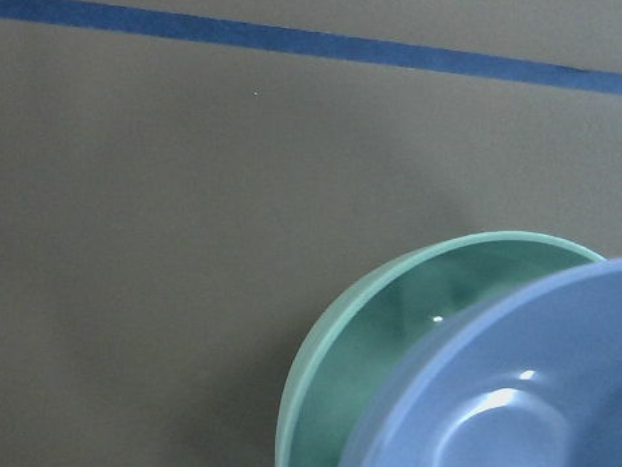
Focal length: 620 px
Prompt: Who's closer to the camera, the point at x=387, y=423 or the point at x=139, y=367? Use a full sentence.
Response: Between the point at x=387, y=423 and the point at x=139, y=367, the one closer to the camera is the point at x=387, y=423.

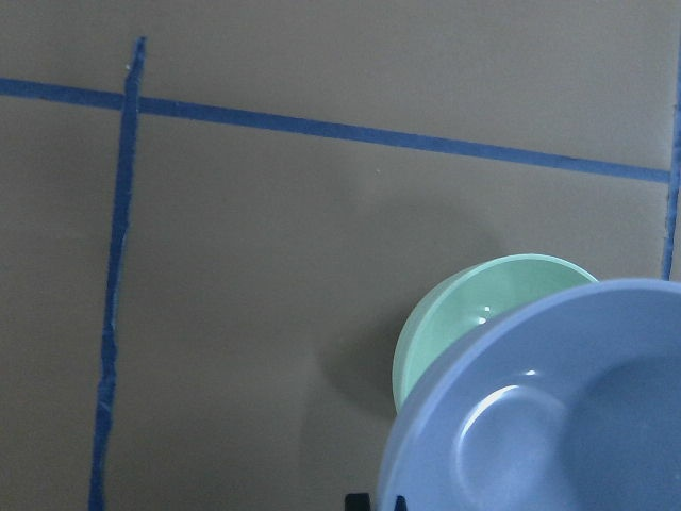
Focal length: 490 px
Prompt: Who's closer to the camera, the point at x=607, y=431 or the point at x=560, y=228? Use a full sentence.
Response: Between the point at x=607, y=431 and the point at x=560, y=228, the one closer to the camera is the point at x=607, y=431.

